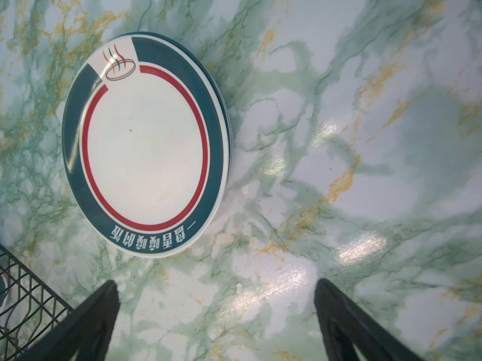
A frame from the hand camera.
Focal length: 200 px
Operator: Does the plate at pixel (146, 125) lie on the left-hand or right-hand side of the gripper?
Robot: Left.
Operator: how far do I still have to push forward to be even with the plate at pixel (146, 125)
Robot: 13.1 centimeters.
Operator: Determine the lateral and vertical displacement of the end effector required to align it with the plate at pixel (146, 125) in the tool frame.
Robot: 6.4 centimeters to the left and 4.1 centimeters up.
